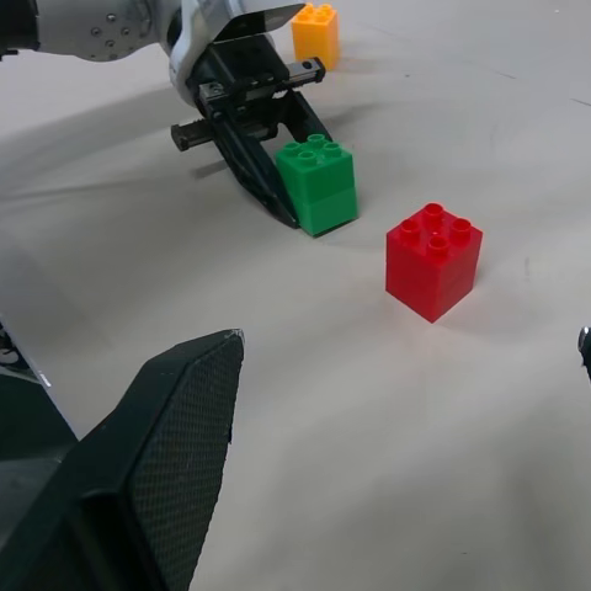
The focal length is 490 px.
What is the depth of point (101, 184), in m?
0.297
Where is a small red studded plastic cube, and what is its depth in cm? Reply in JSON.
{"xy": [434, 249], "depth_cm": 19.7}
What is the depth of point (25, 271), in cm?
24.8
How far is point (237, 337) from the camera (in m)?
0.097
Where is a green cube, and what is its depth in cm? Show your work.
Pixel: (315, 166)
Edges: (290, 194), (352, 169)
Span in the image = √((352 − 290)² + (194 − 169)²) = 67 px
Real span ≈ 3.4 cm
Depth = focal length × real span / span in the image = 490 × 3.4 / 67 = 24.9 cm
